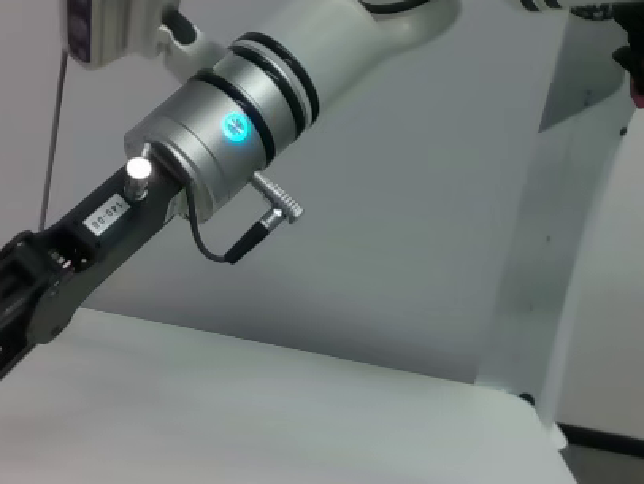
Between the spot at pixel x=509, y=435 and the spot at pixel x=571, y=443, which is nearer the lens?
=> spot at pixel x=509, y=435
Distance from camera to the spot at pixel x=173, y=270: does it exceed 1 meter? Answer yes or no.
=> no
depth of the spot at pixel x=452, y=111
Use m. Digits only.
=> 0.731
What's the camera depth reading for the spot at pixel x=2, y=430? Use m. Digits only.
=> 0.524
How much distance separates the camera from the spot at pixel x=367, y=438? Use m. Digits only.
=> 0.609
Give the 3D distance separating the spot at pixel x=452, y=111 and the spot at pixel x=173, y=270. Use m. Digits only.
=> 0.248
